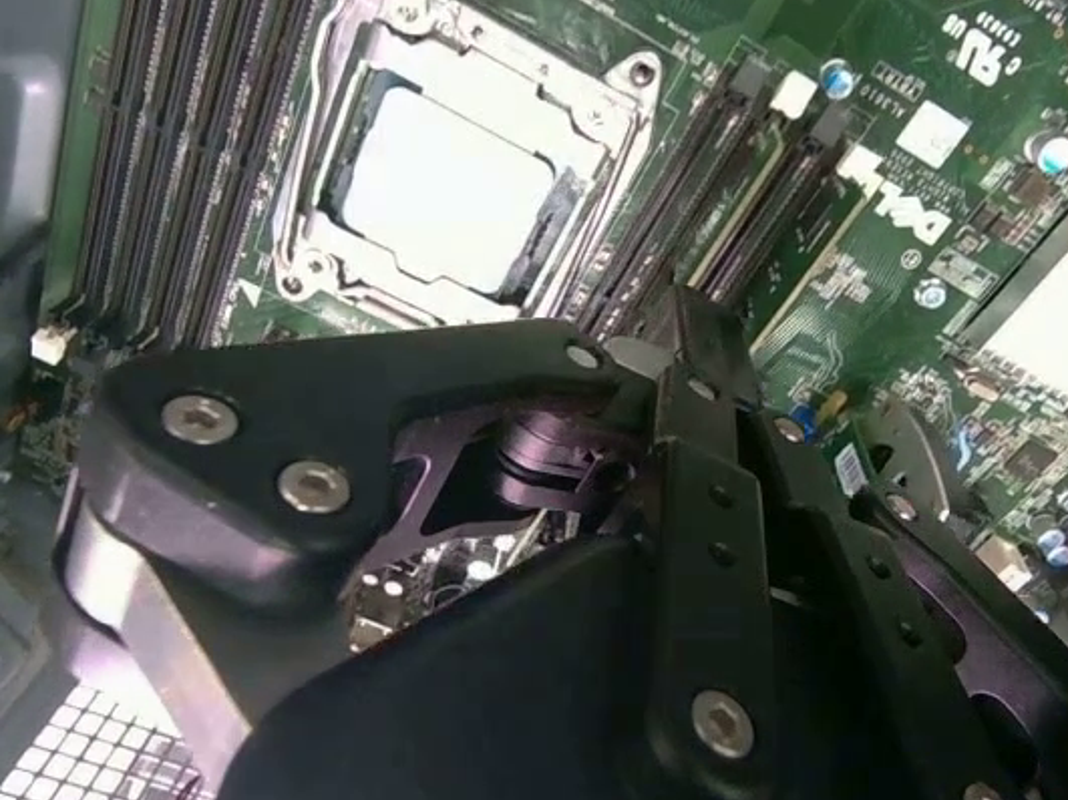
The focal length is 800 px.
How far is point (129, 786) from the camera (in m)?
0.33
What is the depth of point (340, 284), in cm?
21.0
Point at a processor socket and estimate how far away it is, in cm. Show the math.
Location: (463, 165)
Opposite edges: (309, 85), (604, 233)
Size in pixels = √((604 - 309)² + (233 - 85)²) = 330 px
True size ≈ 7.7 cm
Distance from the camera = focal length × true size / size in pixels = 800 × 7.7 / 330 = 18.7 cm
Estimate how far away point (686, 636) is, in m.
0.07
